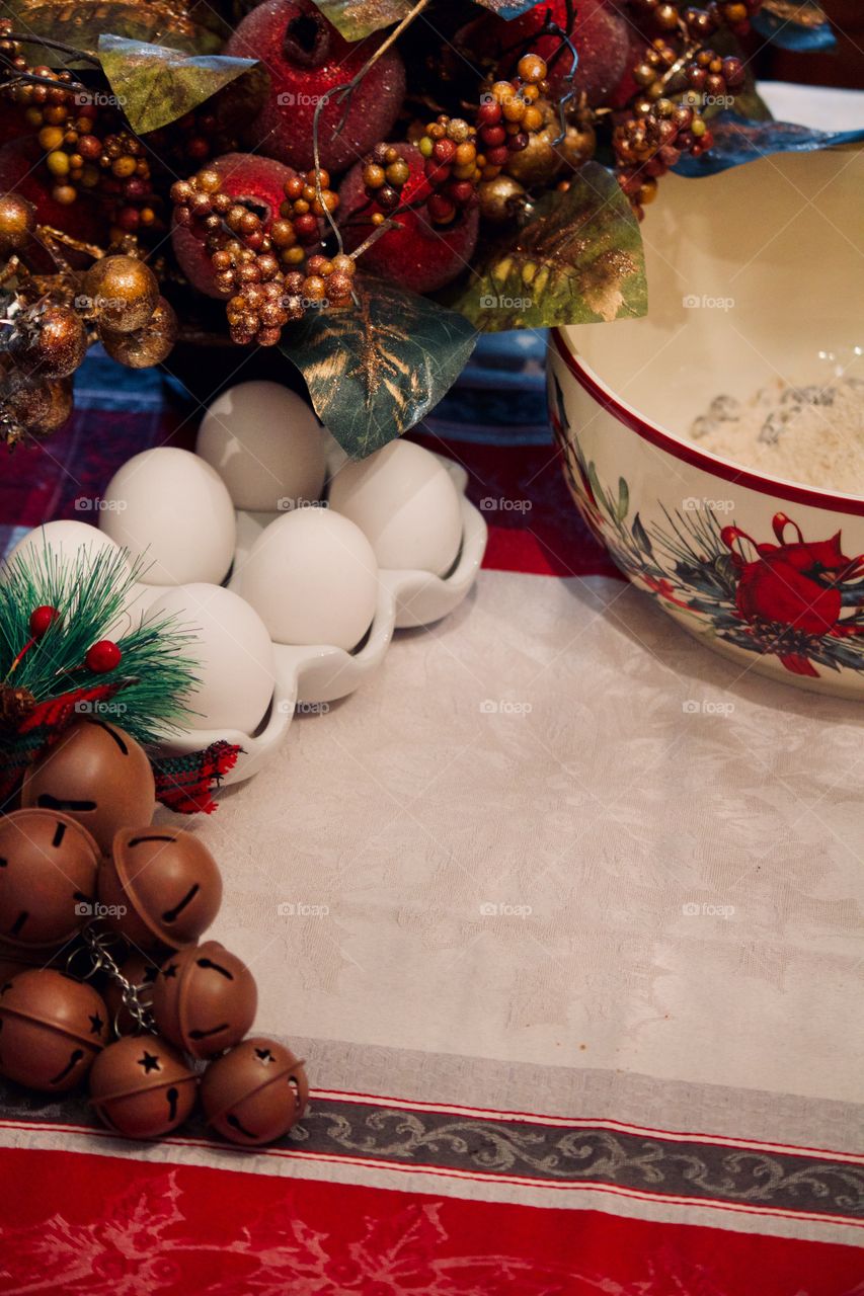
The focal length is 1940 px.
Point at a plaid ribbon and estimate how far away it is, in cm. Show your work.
Position in the image: (193, 778)
Opposite edges: (158, 800), (240, 746)
Apparent span = sqrt((240 - 158)^2 + (800 - 746)^2) = 98 px
True span: about 3.0 cm
Distance = focal length * true span / apparent span = 1940 * 3.0 / 98 = 59.4 cm
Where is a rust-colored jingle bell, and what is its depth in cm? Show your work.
Position in the image: (93, 781)
Opposite edges: (32, 764), (155, 797)
Apparent span = sqrt((155 - 32)^2 + (797 - 764)^2) = 127 px
True span: about 3.6 cm
Distance = focal length * true span / apparent span = 1940 * 3.6 / 127 = 55.0 cm
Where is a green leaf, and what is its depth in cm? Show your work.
Position in the image: (563, 263)
Opposite edges: (472, 323), (633, 217)
Apparent span = sqrt((633 - 472)^2 + (323 - 217)^2) = 193 px
True span: about 6.4 cm
Distance = focal length * true span / apparent span = 1940 * 6.4 / 193 = 64.3 cm
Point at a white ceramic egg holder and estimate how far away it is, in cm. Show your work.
Position in the image: (331, 660)
Opposite edges: (165, 755), (484, 522)
Apparent span = sqrt((484 - 165)^2 + (755 - 522)^2) = 395 px
True span: about 13.2 cm
Distance = focal length * true span / apparent span = 1940 * 13.2 / 395 = 64.8 cm
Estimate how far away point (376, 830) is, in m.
0.62
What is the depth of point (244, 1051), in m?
0.53
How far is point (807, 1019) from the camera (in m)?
0.58
